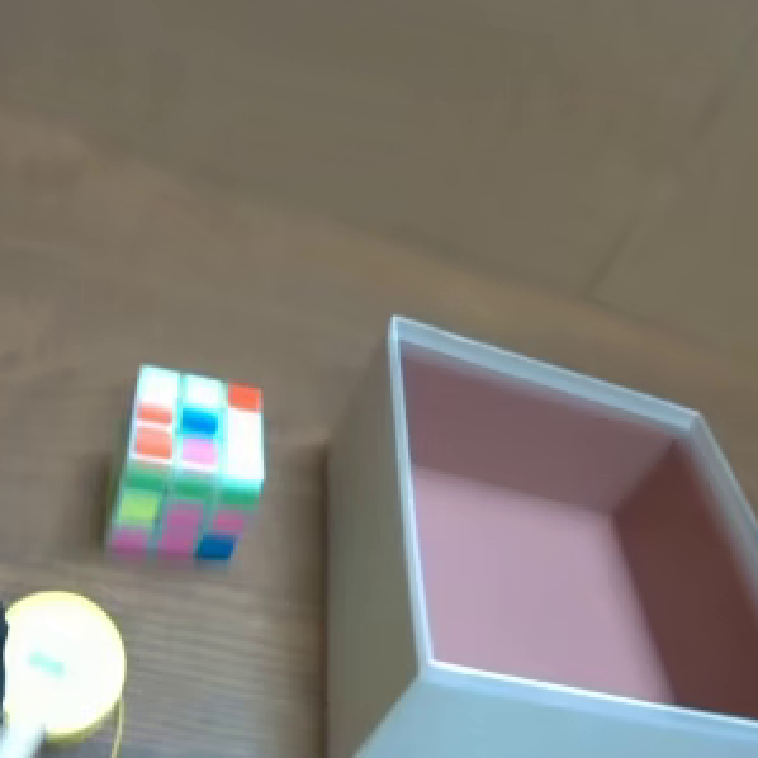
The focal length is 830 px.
In this photo, which edge of the colour cube at (x=193, y=449) faces toward the cream paddle toy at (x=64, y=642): left or right?

left

Of right or left, which half of the picture contains the cream paddle toy?

left

If you pan a magnifier upward starting at the photo's bottom edge, which of the cream paddle toy or the colour cube at (x=193, y=449) does it pass over first?

the cream paddle toy

If the robot collected items in top-down order as shown in the photo, which of the colour cube at (x=193, y=449) or the cream paddle toy would be collected later?

the cream paddle toy

Between saying the colour cube at (x=193, y=449) is on the photo's right and saying it is on the photo's left, which is the mistake, the first or the second?

the first

